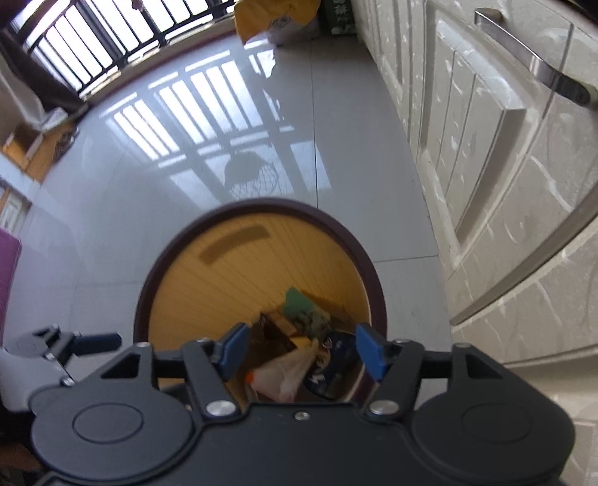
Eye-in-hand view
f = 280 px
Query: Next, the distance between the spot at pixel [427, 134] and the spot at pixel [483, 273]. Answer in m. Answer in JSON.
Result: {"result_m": 0.23}
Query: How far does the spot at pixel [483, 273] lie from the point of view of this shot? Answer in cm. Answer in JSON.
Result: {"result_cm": 23}
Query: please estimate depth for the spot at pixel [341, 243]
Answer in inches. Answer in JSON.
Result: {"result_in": 9}
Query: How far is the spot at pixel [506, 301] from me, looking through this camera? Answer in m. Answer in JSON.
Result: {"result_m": 0.18}
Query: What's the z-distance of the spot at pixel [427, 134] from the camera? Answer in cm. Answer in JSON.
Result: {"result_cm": 35}
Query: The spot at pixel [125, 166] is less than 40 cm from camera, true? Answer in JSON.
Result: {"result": false}
